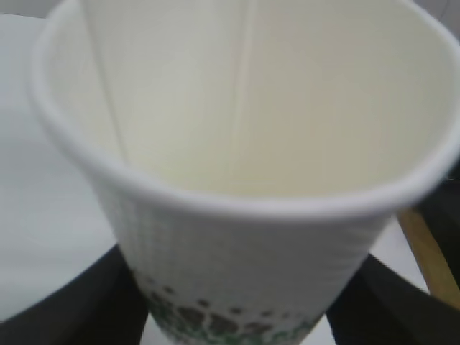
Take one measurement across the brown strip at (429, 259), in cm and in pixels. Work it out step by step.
Real span: about 2.0 cm
Endpoints: (418, 265), (443, 254)
Span in pixels = sqrt((443 - 418)^2 + (265 - 254)^2) = 27 px
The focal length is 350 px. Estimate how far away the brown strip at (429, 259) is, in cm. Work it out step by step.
Distance from the camera = focal length * real span / span in pixels = 350 * 2.0 / 27 = 25.9 cm
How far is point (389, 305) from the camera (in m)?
0.068
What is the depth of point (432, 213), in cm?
28.2
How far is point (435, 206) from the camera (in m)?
0.280
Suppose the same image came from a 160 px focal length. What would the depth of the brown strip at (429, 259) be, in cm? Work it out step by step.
Distance from the camera = focal length * real span / span in pixels = 160 * 2.0 / 27 = 11.9 cm
